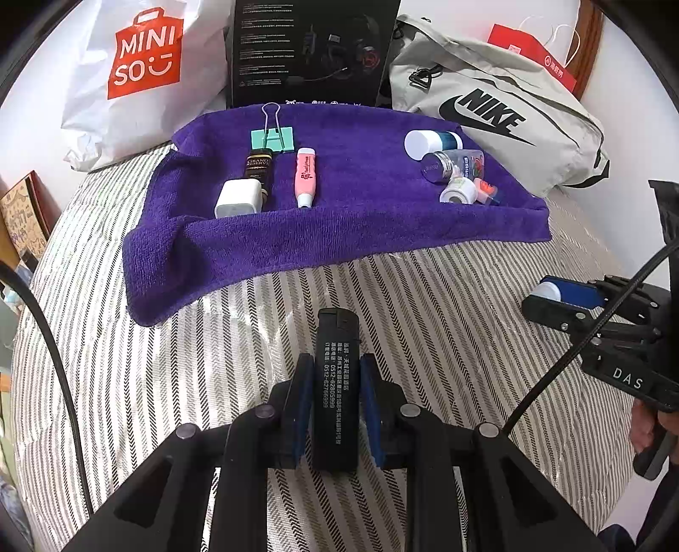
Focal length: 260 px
distance from camera to point (433,87) (cm) ... 27
depth at point (351,207) (cm) ... 14
estimated 3D distance, point (351,207) to point (290,358) (cm) ... 9
